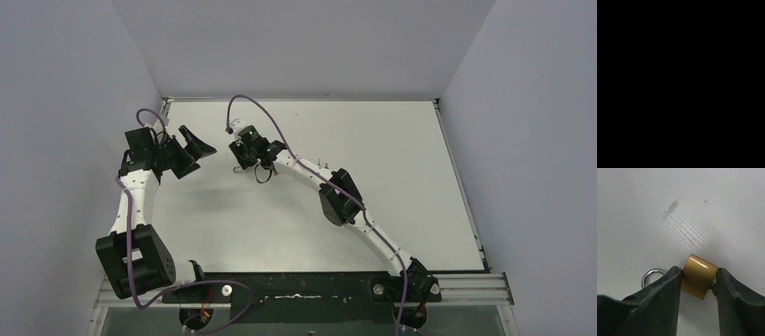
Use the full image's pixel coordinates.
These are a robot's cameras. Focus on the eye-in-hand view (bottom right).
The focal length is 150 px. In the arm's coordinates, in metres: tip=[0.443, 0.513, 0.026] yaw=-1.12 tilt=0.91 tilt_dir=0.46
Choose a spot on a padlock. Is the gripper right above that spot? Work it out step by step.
Padlock: at (698, 276)
Going straight down, the gripper lands at: (699, 269)
Offset right in the image ≈ 0.000 m
Offset up in the image ≈ -0.005 m
Image right, in the arm's axes = (cos(yaw), sin(yaw)) = (cos(-1.12), sin(-1.12)) = (0.436, -0.900)
Image up, in the arm's axes = (-sin(yaw), cos(yaw)) = (0.900, 0.436)
Move = offset right * image right + offset up * image up = 0.000 * (0.436, -0.900) + (-0.005) * (0.900, 0.436) = (-0.005, -0.002) m
New position = tip + move = (0.443, 0.513) + (-0.005, -0.002) = (0.438, 0.511) m
Distance to move = sqrt((-0.005)^2 + (-0.002)^2) = 0.005 m
Lined up (within 0.02 m)? 0.005 < 0.02, so yes
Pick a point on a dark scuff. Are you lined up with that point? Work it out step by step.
Dark scuff: at (670, 209)
Going straight down, the gripper lands at: (699, 269)
Offset right in the image ≈ -0.031 m
Offset up in the image ≈ 0.062 m
Image right, in the arm's axes = (cos(yaw), sin(yaw)) = (cos(-1.12), sin(-1.12)) = (0.436, -0.900)
Image up, in the arm's axes = (-sin(yaw), cos(yaw)) = (0.900, 0.436)
Move = offset right * image right + offset up * image up = -0.031 * (0.436, -0.900) + 0.062 * (0.900, 0.436) = (0.042, 0.055) m
New position = tip + move = (0.443, 0.513) + (0.042, 0.055) = (0.485, 0.568) m
Distance to move = sqrt(0.042^2 + 0.055^2) = 0.069 m
Lined up (within 0.02 m)? 0.069 >= 0.02, so no
